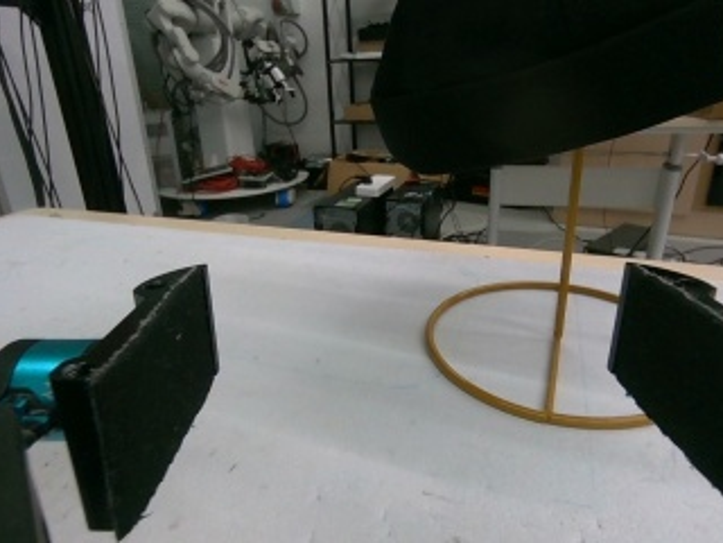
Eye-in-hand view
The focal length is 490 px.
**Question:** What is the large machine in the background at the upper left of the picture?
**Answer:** It is a white robot arm.

**Question:** For this image, is point (536, 455) less than 16 centimetres away from the camera? (yes/no)
**Answer:** No

**Question:** Depth estimate for point (473, 91), please.
**Answer:** 18.5 centimetres

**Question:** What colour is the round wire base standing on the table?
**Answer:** It is a golden-yellow colour.

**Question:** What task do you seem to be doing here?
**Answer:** Handling a hat on a stand

**Question:** Measured from the camera, is the cap @ (561, 73) farther than point (373, 338)? (yes/no)
**Answer:** No

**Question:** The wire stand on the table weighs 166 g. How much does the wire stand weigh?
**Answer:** 166 g

**Question:** Ranking point (651, 378) and point (279, 89) by distance from the camera, which comes out farther?
**Answer:** Point (279, 89)

